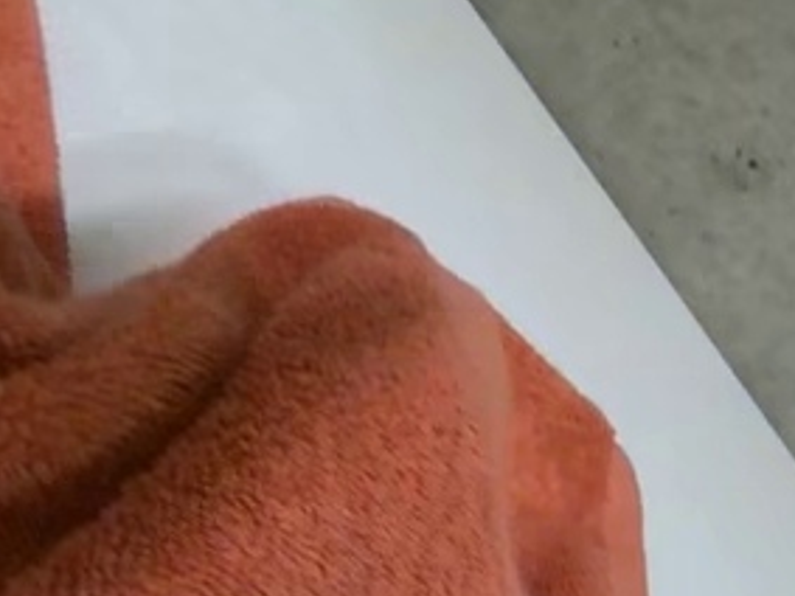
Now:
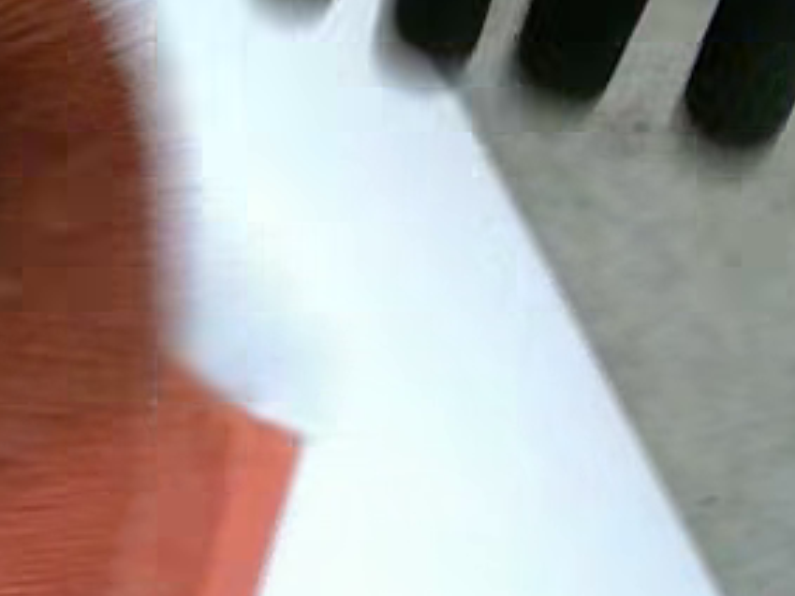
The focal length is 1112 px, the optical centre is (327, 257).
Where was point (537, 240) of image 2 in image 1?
[668, 275]
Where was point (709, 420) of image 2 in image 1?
out of view
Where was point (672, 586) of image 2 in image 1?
out of view
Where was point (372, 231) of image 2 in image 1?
[533, 292]
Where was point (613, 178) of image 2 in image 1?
[732, 212]
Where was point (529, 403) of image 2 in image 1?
[686, 425]
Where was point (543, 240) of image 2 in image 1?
[673, 274]
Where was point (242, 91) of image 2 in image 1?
[411, 187]
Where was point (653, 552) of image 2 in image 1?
out of view
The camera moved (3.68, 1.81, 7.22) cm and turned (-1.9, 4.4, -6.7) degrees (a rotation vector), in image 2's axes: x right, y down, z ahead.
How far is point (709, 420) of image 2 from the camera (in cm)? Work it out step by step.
In image 1: out of view, so can't triangulate
Depth ≈ 56.7 cm
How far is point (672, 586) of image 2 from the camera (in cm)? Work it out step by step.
In image 1: out of view, so can't triangulate
Depth ≈ 53.0 cm
